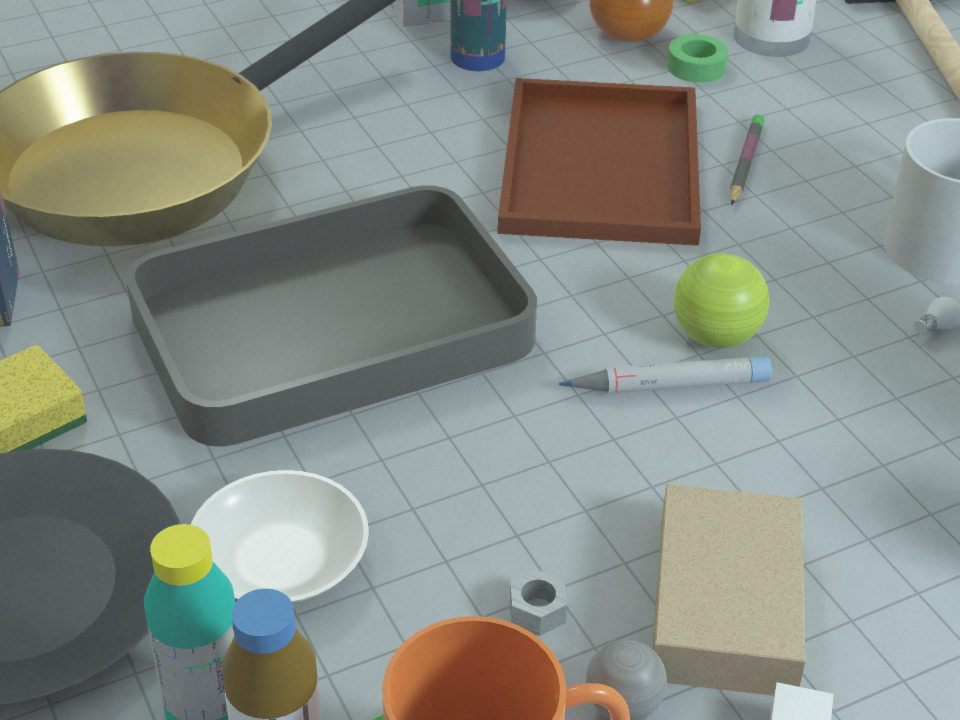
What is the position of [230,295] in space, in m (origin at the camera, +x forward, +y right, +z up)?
(1.159, -0.183, 0.047)

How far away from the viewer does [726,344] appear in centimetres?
110.0

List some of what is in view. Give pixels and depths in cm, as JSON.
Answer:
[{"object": "pencil", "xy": [746, 157], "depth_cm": 129.2}, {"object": "pan", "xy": [143, 137], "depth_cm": 131.5}]

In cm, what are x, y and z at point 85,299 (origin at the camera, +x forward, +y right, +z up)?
(115.8, -28.9, 4.4)

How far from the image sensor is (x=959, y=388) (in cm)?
109.5

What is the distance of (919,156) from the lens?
1.203 metres

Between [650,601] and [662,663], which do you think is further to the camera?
[650,601]

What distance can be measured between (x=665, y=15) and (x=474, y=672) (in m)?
0.779

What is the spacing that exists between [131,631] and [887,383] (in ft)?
1.766

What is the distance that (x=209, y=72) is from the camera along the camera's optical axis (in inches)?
52.29

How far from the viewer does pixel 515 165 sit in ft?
4.239

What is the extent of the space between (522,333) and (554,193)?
7.97 inches

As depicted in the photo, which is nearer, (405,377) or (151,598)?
(151,598)

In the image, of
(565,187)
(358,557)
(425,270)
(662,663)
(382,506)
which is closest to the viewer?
(662,663)

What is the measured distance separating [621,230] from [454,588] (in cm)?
37.4

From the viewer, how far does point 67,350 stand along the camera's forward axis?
1.114 meters

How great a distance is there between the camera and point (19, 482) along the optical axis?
0.997 meters

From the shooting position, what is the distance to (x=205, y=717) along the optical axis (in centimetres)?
85.6
